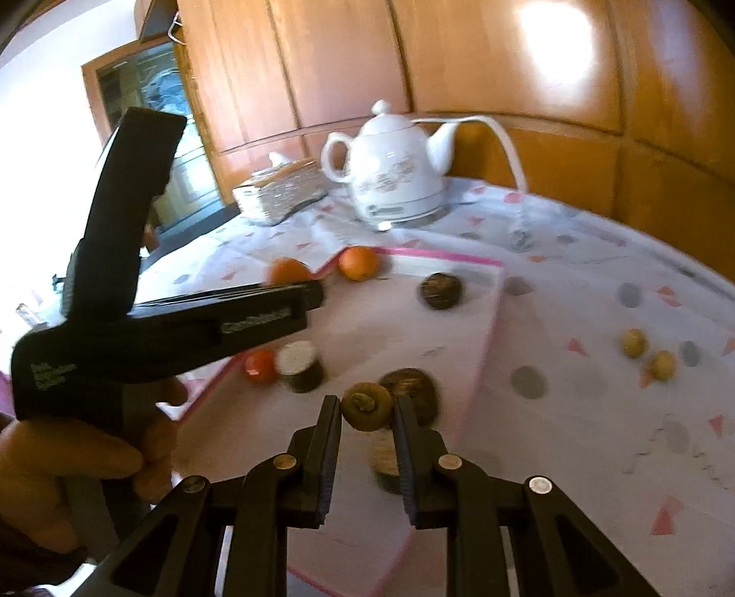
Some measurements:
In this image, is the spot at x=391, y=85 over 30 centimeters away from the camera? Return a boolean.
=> True
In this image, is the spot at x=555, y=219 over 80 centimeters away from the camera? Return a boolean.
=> False
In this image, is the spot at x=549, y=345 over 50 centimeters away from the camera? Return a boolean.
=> False
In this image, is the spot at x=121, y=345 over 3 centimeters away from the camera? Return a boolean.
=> True
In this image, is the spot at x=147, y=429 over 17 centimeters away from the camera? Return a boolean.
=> False
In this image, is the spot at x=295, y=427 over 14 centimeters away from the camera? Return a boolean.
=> True
